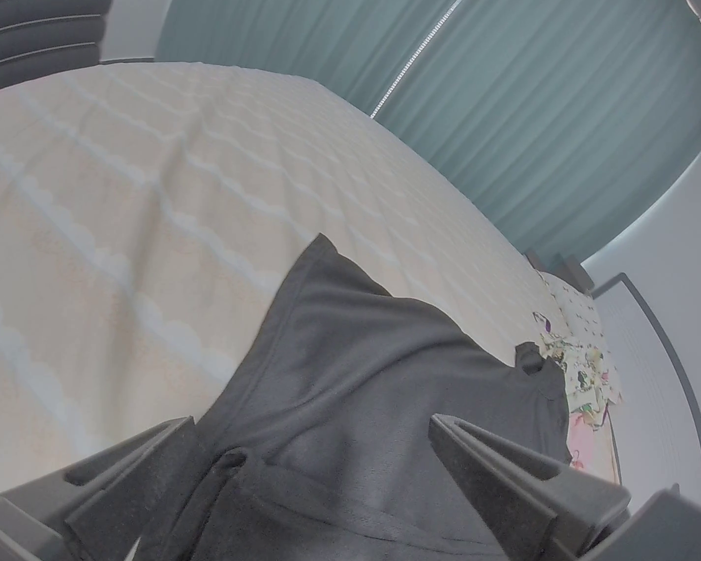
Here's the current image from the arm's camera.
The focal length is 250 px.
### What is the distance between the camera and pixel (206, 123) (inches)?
About 11.0 in.

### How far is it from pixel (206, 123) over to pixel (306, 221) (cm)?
About 20.6 cm.

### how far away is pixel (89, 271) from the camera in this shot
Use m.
About 0.107 m.

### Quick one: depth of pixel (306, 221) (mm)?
About 267 mm.

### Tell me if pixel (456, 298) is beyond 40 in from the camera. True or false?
False.

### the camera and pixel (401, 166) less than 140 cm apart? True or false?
True.

